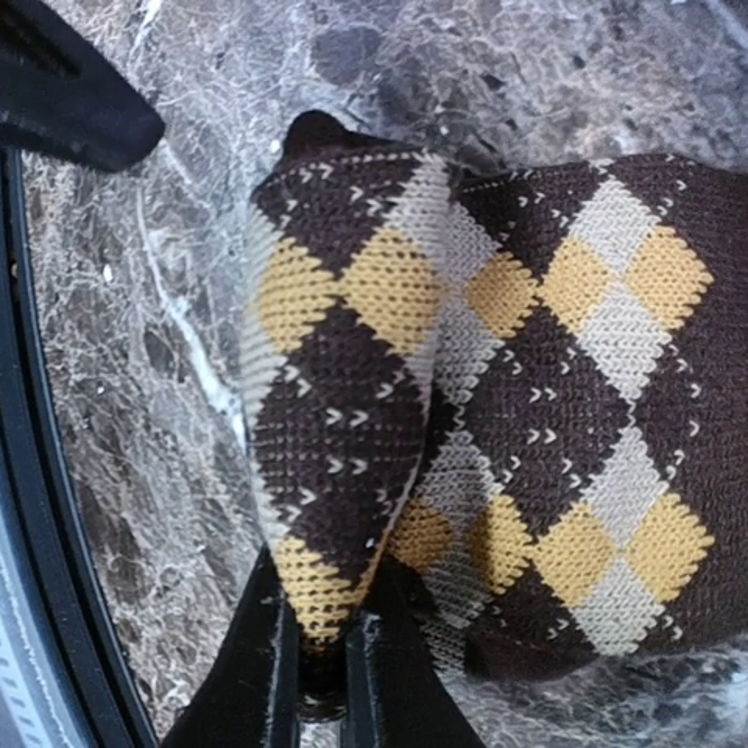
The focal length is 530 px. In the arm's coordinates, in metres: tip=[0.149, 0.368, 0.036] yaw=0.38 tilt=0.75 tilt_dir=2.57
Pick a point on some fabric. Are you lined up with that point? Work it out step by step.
Fabric: pixel (541, 385)
Spot straight below the gripper: (387, 523)
Gap right in the picture ≈ 0.031 m
Gap up in the picture ≈ 0.029 m
Picture right, in the arm's axes = (cos(yaw), sin(yaw)) = (cos(0.38), sin(0.38)) = (0.929, 0.371)
Picture up, in the arm's axes = (-sin(yaw), cos(yaw)) = (-0.371, 0.929)
Move = gap right × picture right + gap up × picture up = 0.031 × (0.929, 0.371) + 0.029 × (-0.371, 0.929) = (0.018, 0.038) m
Target = tip + move = (0.149, 0.368) + (0.018, 0.038) = (0.167, 0.406) m
Length of the move = √(0.018² + 0.038²) = 0.042 m
Lined up (within 0.02 m)? 0.042 ≥ 0.02, so no
